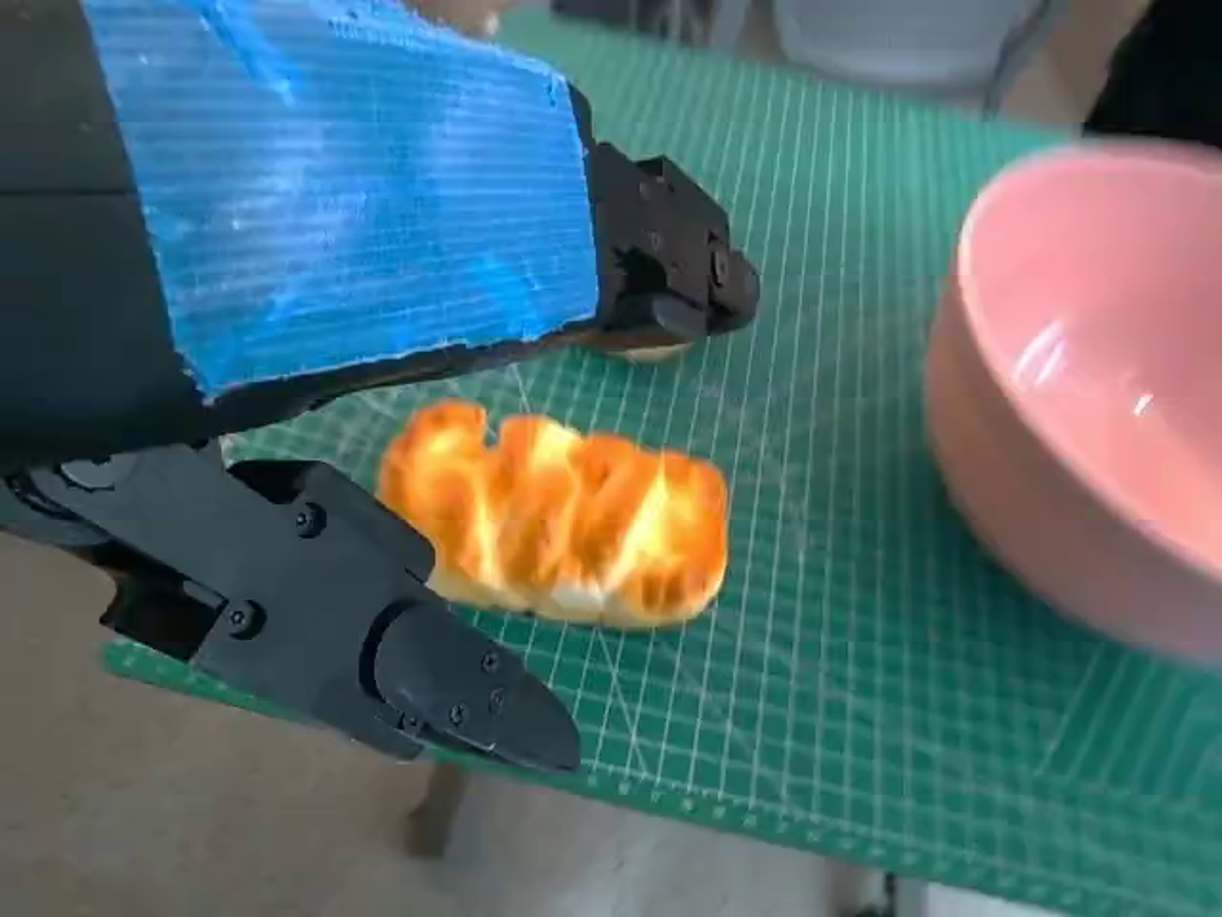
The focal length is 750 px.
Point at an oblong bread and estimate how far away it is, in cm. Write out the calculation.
Pixel: (552, 512)
Edges: (377, 486), (727, 553)
Span in the image = sqrt((727 - 377)**2 + (553 - 486)**2) = 356 px
True span ~ 10.2 cm
Depth = focal length * true span / span in the image = 750 * 10.2 / 356 = 21.5 cm
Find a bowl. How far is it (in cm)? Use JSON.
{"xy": [1096, 381], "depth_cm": 31.3}
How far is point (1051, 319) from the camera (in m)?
0.31
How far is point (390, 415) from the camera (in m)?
0.28
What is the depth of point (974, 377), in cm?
20.1
